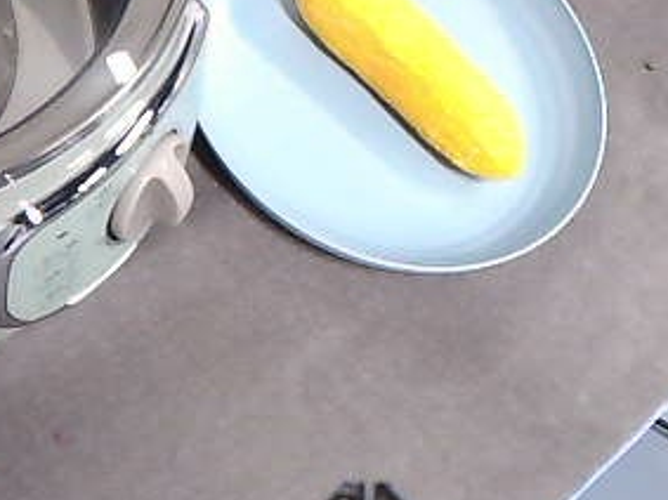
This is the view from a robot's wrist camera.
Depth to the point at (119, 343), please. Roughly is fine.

Roughly 412 mm

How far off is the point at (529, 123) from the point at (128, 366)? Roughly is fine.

Roughly 220 mm

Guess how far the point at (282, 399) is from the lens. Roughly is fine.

Roughly 421 mm

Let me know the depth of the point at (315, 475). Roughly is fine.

Roughly 412 mm

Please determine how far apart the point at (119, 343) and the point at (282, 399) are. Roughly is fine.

Roughly 67 mm

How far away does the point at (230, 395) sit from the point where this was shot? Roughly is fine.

Roughly 416 mm

